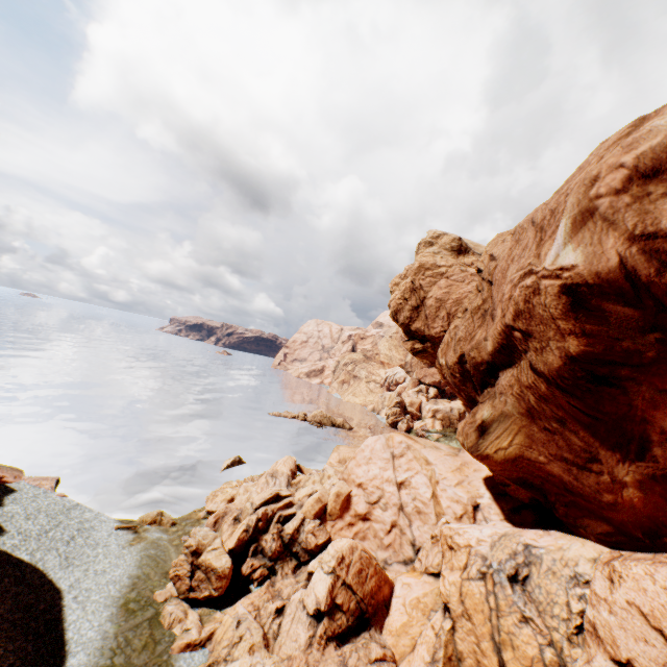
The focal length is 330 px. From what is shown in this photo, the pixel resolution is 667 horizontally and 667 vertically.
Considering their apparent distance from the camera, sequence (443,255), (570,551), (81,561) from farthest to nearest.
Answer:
(443,255), (81,561), (570,551)

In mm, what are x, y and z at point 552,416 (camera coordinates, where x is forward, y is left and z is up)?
(12086, -7950, -3003)

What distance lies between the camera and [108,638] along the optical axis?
14766 mm

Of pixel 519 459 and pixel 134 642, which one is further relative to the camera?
pixel 134 642

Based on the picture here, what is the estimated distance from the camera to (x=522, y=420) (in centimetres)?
1313

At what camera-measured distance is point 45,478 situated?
27.2m

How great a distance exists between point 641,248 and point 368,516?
65.0ft

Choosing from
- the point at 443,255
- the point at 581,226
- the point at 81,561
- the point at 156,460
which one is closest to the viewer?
the point at 581,226

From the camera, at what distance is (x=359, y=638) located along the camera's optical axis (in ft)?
49.7

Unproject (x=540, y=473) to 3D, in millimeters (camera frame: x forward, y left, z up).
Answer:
(12883, -7991, -5415)

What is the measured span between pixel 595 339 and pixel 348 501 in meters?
17.8

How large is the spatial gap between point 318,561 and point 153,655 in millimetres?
8089

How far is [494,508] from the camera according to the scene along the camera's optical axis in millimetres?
17375

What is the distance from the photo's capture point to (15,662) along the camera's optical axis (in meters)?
12.3

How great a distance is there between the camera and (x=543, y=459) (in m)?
12.6

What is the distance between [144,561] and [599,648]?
22120 millimetres

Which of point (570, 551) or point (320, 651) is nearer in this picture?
point (570, 551)

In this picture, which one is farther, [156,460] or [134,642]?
[156,460]

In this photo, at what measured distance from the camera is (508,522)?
16484 mm

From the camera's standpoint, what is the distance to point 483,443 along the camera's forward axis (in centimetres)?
1491

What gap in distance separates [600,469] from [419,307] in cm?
4185

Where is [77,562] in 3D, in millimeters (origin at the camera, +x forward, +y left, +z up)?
(18484, 14181, -12679)

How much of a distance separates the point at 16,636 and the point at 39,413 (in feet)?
120
